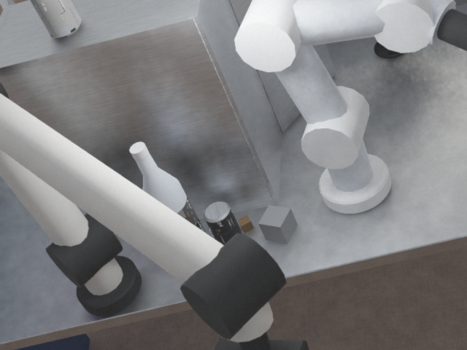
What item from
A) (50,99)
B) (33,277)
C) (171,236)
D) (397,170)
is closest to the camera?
(171,236)

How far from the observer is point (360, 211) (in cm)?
168.1

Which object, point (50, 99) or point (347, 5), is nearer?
point (347, 5)

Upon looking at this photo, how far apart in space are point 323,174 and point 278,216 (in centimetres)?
14.0

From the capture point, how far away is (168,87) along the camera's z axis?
5.200 feet

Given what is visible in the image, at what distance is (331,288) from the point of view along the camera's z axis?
2.752 metres

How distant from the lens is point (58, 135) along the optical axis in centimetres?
139.8

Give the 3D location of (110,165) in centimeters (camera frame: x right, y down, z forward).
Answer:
(-24.7, -1.8, 173.6)

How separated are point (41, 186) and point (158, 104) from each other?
0.863 ft

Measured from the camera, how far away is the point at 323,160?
1.620 m

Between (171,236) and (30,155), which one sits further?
(30,155)

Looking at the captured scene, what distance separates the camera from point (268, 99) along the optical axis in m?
1.875

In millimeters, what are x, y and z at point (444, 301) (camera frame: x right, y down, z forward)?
(627, 377, 2576)

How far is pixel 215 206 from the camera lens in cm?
163.8

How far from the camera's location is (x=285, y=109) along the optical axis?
6.300 ft

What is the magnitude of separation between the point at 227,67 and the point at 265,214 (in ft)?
0.998

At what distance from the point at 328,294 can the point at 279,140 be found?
0.975 m
